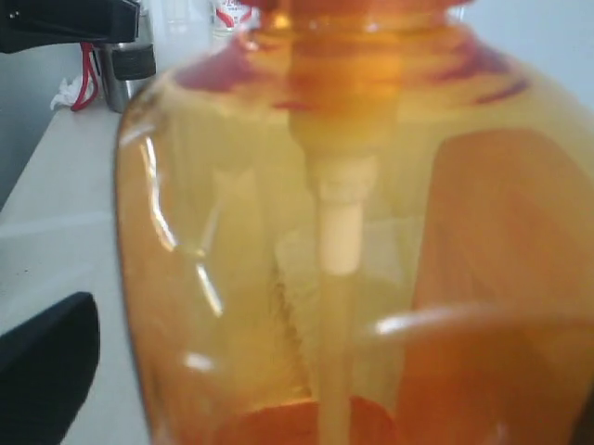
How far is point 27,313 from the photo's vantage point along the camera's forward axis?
12.61 inches

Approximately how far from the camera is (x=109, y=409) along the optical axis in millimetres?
257

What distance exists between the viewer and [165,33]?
70.5 cm

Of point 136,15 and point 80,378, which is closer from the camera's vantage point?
point 80,378

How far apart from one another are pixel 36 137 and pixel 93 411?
1.937ft

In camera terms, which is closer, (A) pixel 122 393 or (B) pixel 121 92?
(A) pixel 122 393

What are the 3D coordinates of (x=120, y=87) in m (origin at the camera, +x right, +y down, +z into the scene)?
(-0.249, -0.164, 0.652)

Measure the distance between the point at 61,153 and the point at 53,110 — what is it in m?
0.195

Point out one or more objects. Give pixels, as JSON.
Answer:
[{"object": "bottle", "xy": [343, 233]}]

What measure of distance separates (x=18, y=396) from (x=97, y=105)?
705mm

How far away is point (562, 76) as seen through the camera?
0.631m

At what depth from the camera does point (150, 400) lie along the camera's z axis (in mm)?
261

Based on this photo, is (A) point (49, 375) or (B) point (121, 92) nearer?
(A) point (49, 375)

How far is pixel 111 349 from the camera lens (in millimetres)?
295

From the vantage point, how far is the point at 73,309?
10.4 centimetres

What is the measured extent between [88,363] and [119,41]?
230 mm

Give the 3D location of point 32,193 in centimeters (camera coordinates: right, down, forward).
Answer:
(-26.9, -1.0, 47.1)

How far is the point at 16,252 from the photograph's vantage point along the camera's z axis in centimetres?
38.2
